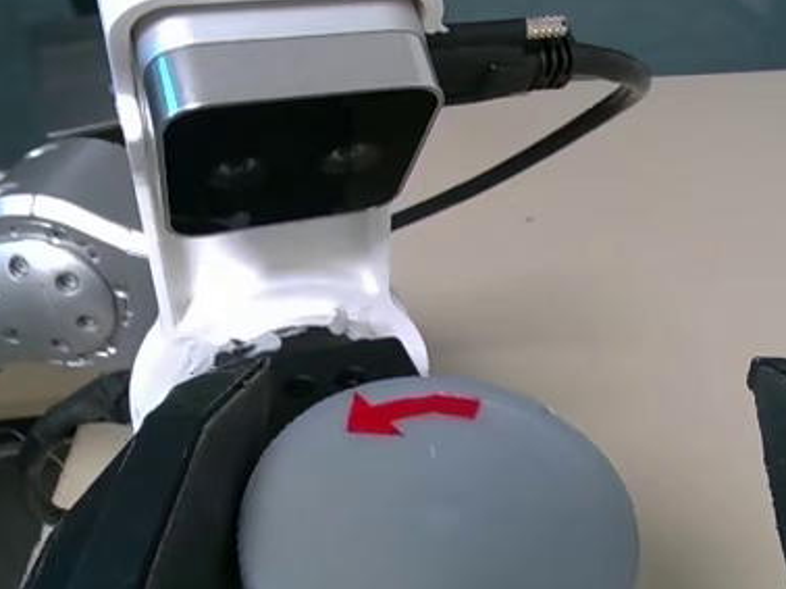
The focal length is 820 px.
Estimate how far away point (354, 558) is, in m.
0.099
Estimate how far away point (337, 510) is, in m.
0.104
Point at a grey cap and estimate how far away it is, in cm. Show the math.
Location: (441, 552)
Edge pixels: (240, 570), (637, 530)
Apparent size = √((637 − 240)² + (570 − 530)²) = 399 px
Physical size ≈ 5.1 cm
Distance from the camera = focal length × physical size ÷ apparent size = 820 × 5.1 ÷ 399 = 10.5 cm
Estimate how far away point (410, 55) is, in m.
0.141
